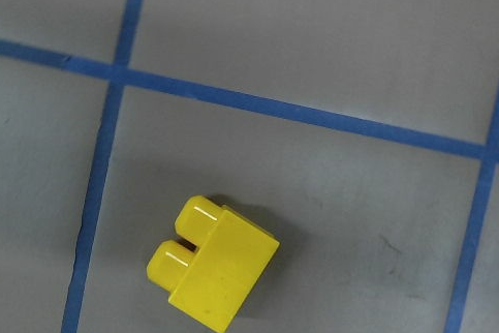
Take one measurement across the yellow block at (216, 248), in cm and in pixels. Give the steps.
Physical span: about 6.2 cm
Edge pixels: (179, 308), (238, 215)
Span in the image = sqrt((238 - 179)^2 + (308 - 215)^2) = 110 px
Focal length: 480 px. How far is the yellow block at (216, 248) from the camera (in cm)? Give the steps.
Depth = focal length * physical span / span in the image = 480 * 6.2 / 110 = 27.1 cm
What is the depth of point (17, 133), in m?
0.29
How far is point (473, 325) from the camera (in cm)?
30.3
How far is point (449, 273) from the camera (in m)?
0.30
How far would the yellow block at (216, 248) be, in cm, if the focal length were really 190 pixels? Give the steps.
Depth = focal length * physical span / span in the image = 190 * 6.2 / 110 = 10.7 cm
